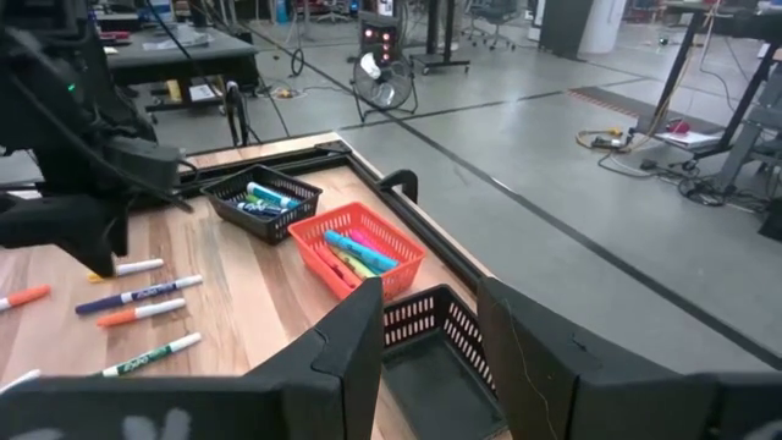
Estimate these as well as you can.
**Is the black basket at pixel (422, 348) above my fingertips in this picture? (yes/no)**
No

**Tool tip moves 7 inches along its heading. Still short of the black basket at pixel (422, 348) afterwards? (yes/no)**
Yes

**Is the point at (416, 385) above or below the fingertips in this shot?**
Below

